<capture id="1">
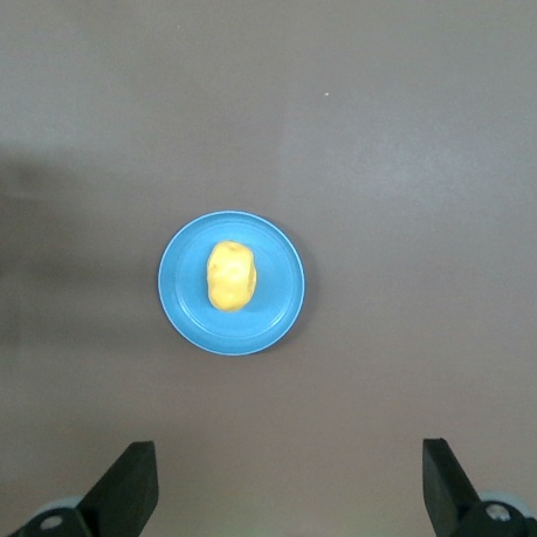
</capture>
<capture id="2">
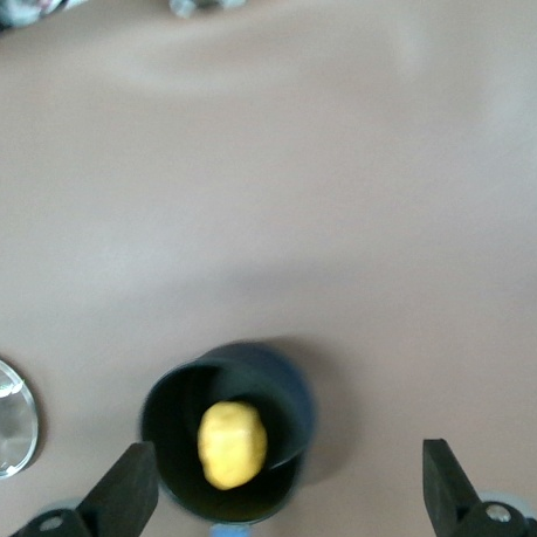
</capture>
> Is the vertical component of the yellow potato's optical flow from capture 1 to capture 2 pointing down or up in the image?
Down.
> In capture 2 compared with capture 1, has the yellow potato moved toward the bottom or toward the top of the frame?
Toward the bottom.
